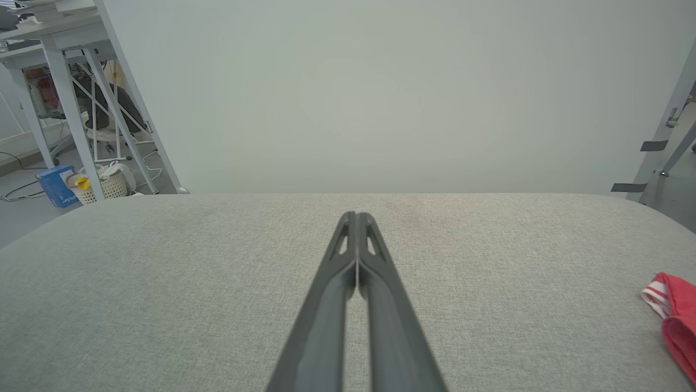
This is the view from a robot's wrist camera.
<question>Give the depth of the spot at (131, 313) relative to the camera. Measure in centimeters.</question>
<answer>25.0</answer>
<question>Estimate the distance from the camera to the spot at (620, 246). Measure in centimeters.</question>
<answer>27.8</answer>
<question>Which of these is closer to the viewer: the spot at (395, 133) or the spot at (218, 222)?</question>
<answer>spot at (218, 222)</answer>
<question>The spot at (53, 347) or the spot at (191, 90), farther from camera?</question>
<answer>spot at (191, 90)</answer>
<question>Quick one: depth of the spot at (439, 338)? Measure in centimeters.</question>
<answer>20.6</answer>
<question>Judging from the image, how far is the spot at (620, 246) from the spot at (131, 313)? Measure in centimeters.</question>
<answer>50.9</answer>
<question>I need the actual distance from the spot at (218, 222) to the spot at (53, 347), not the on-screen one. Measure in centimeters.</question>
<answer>20.1</answer>
